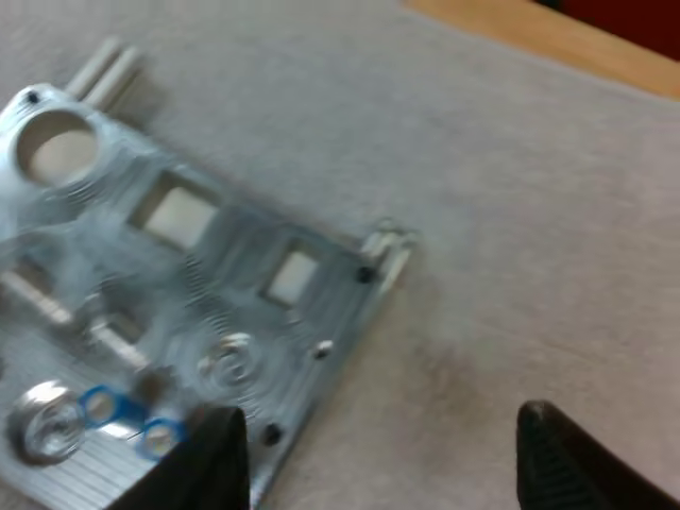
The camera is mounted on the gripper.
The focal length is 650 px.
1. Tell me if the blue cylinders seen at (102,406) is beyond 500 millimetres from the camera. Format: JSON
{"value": false}
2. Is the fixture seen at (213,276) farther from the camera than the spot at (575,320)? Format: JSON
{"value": false}
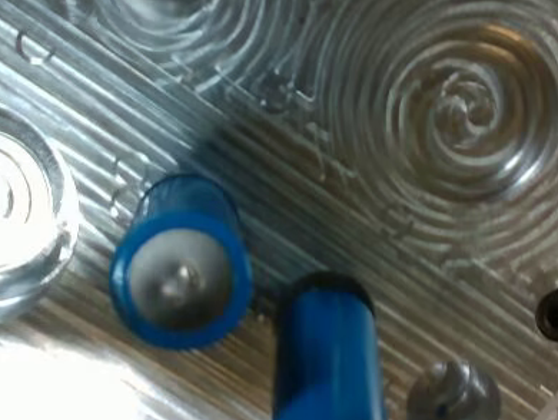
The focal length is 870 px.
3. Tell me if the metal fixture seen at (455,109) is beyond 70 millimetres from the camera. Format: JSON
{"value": true}
